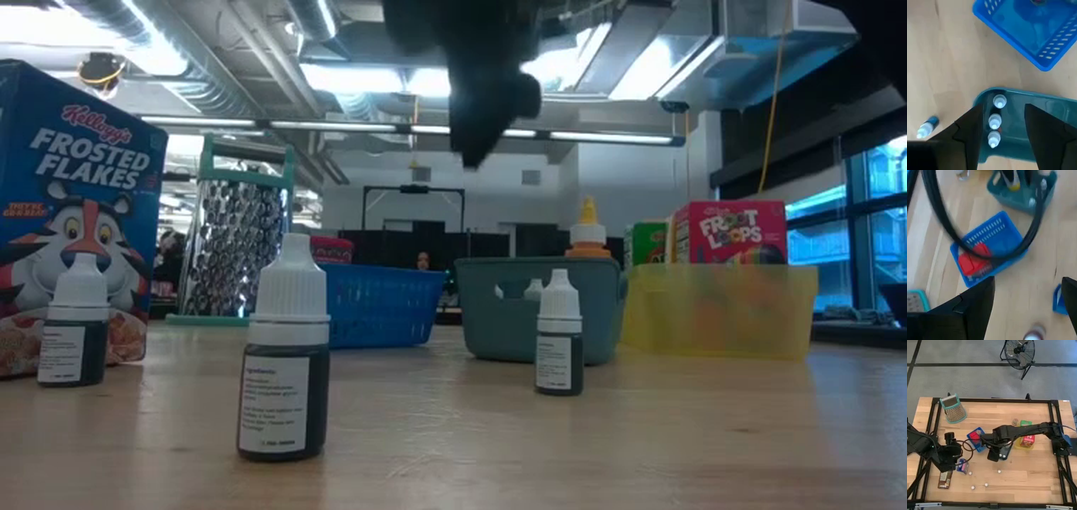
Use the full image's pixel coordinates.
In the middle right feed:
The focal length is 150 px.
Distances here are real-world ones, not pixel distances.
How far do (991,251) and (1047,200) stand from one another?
17.9 centimetres

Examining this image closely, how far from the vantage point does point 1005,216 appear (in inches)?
13.55

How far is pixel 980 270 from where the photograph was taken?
316 millimetres

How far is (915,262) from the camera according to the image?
1.565 feet

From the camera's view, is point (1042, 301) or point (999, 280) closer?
point (1042, 301)

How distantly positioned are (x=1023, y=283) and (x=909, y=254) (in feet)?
1.165

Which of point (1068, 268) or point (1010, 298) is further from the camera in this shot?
point (1010, 298)

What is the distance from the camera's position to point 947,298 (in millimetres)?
406

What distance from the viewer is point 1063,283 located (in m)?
0.098

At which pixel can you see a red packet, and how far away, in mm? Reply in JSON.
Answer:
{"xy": [974, 262], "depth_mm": 305}

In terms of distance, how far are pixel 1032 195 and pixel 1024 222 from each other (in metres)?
0.076

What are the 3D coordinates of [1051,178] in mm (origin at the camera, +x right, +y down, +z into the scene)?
(137, -176, 334)

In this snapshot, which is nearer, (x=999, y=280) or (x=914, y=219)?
(x=999, y=280)

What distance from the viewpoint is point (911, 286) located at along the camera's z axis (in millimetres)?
459

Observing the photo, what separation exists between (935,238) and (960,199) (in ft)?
0.446

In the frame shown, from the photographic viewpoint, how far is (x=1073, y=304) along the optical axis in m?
0.082

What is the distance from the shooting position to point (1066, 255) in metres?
0.321

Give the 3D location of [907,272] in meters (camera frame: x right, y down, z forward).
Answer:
(-0.242, 0.050, 0.478)
